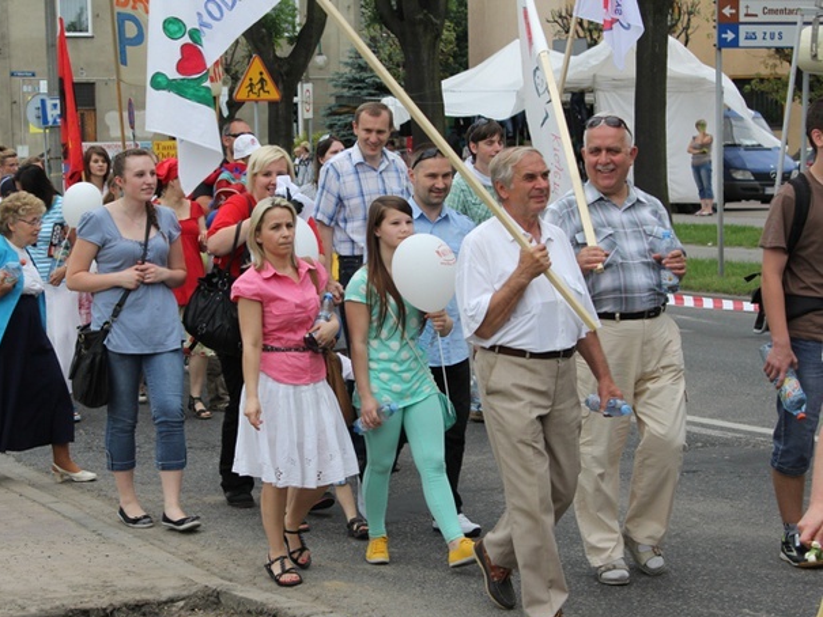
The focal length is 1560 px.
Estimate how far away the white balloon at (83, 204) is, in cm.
1024.2
